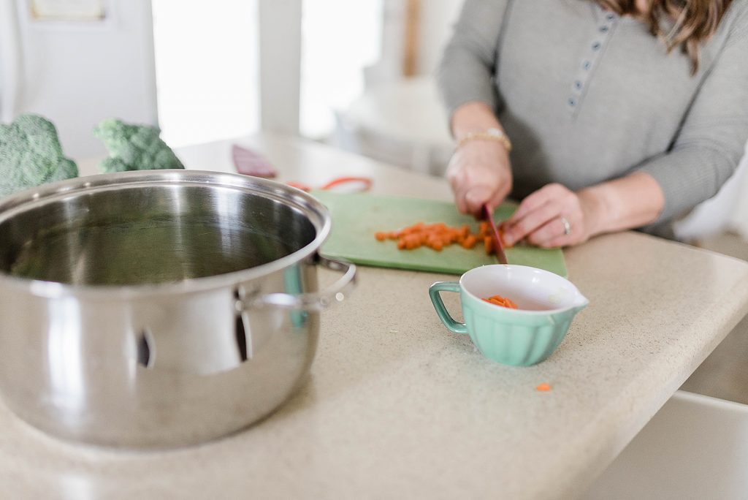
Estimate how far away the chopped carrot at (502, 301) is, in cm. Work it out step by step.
Opposite edges: (483, 298), (517, 308)
Actual span ≈ 3.8 cm
Span in pixels = √((517 − 483)² + (308 − 298)²) = 35 px
Focal length ≈ 630 px
Distance from the camera = focal length × actual span / span in pixels = 630 × 3.8 / 35 = 68.4 cm
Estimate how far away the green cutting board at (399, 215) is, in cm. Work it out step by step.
Opposite edges: (330, 226), (562, 251)
Actual span ≈ 36.4 cm
Span in pixels = √((562 − 330)² + (251 − 226)²) = 233 px
Distance from the camera = focal length × actual span / span in pixels = 630 × 36.4 / 233 = 98.4 cm
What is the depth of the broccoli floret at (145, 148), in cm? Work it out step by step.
Opposite edges: (102, 165), (182, 162)
Actual span ≈ 10.7 cm
Span in pixels = √((182 − 102)² + (165 − 162)²) = 80 px
Distance from the camera = focal length × actual span / span in pixels = 630 × 10.7 / 80 = 84.3 cm
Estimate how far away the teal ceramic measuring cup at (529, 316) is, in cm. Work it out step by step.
Opposite edges: (430, 299), (588, 300)
Actual span ≈ 16.8 cm
Span in pixels = √((588 − 430)² + (300 − 299)²) = 158 px
Distance from the camera = focal length × actual span / span in pixels = 630 × 16.8 / 158 = 67.0 cm
